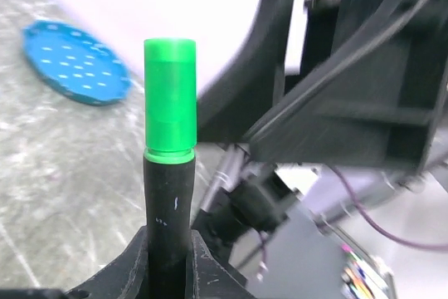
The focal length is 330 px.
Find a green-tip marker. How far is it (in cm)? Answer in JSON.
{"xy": [169, 57], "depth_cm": 8.5}
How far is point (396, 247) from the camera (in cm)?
89.7
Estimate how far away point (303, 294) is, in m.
0.60
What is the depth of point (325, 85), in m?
0.12
